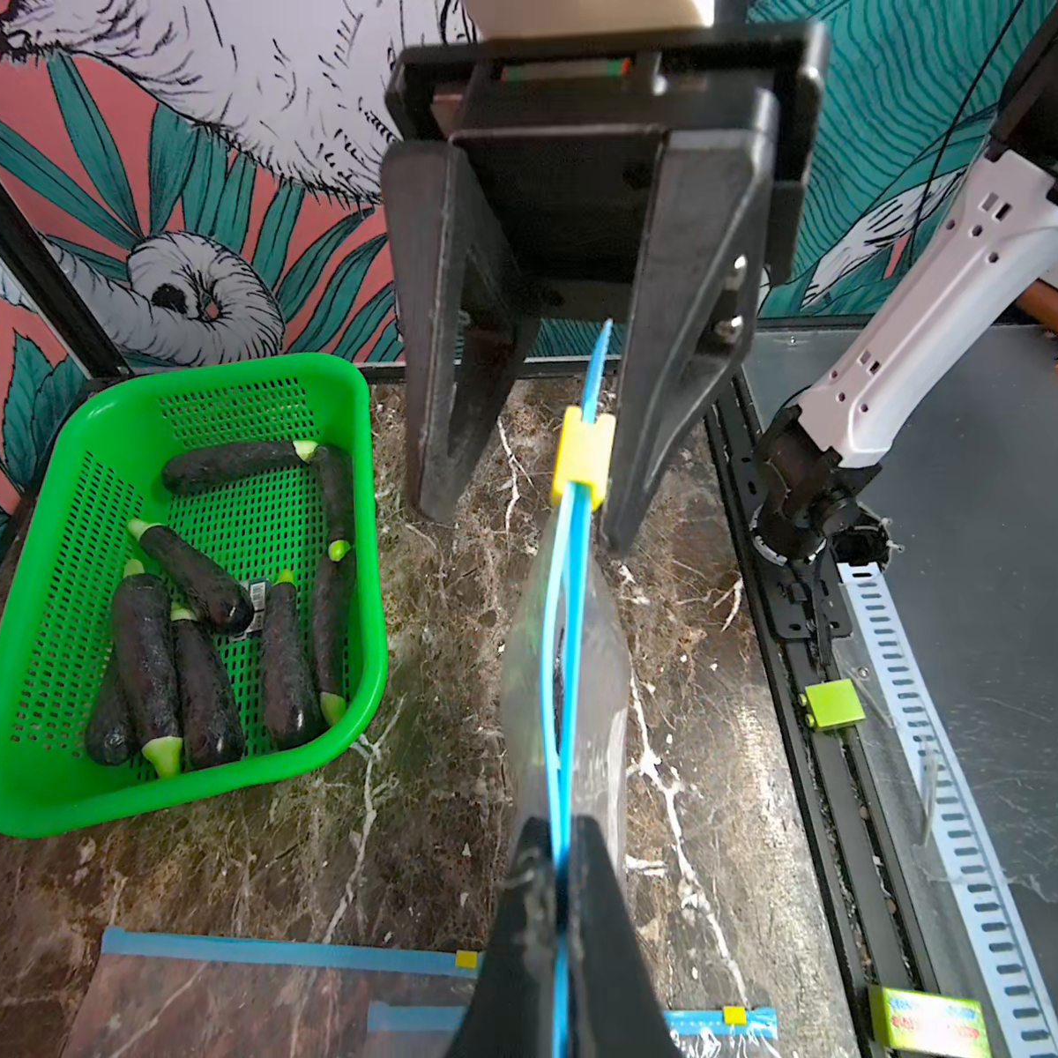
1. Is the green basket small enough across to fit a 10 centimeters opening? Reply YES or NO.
NO
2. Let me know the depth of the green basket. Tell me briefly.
Approximately 39.3 centimeters.
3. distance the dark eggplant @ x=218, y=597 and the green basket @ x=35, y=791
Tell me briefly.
About 16.1 centimeters.
